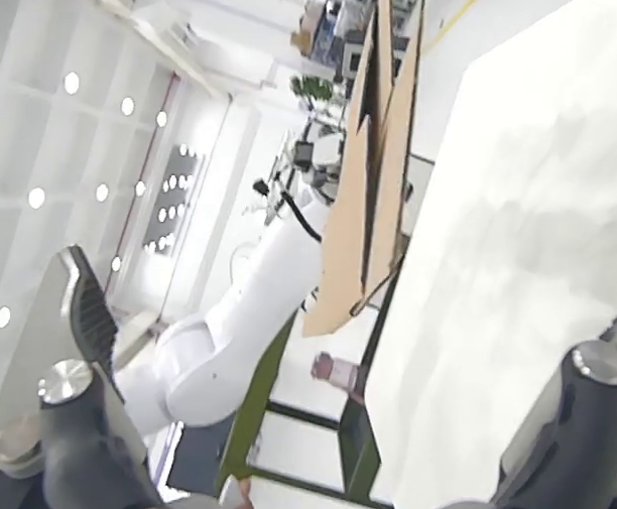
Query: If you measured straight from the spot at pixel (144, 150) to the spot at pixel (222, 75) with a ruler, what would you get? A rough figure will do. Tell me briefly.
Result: It's about 154 cm.
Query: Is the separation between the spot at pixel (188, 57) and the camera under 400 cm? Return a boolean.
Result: false
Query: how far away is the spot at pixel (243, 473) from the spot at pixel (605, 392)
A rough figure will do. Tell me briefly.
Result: Somewhere around 123 cm.
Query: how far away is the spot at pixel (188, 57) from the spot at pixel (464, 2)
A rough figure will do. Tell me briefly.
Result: The distance is about 415 cm.
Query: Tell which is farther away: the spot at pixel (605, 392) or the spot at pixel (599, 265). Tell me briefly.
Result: My answer is the spot at pixel (599, 265).
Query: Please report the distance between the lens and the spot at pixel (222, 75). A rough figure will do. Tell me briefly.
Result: Depth: 641 cm.
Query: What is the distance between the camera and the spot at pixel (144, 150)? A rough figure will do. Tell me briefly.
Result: 684 cm.
